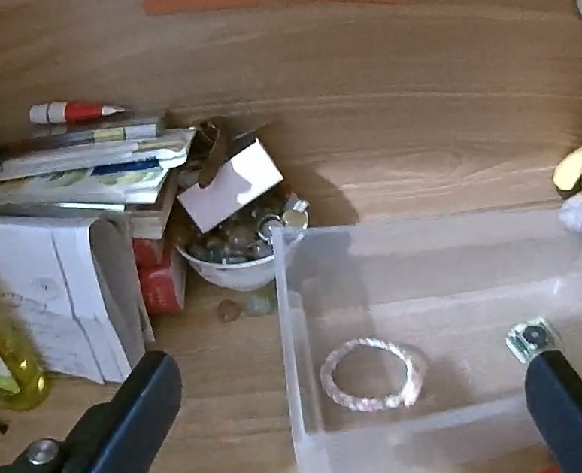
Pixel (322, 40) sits 343 millimeters from the camera.
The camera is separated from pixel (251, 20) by 328 millimeters.
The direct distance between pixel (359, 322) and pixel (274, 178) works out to 124 millimeters.
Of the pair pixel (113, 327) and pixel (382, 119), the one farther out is pixel (382, 119).
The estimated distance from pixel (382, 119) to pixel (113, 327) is 274 millimeters.
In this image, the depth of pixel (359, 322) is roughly 343 millimeters.
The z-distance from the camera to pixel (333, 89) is 368 millimeters.
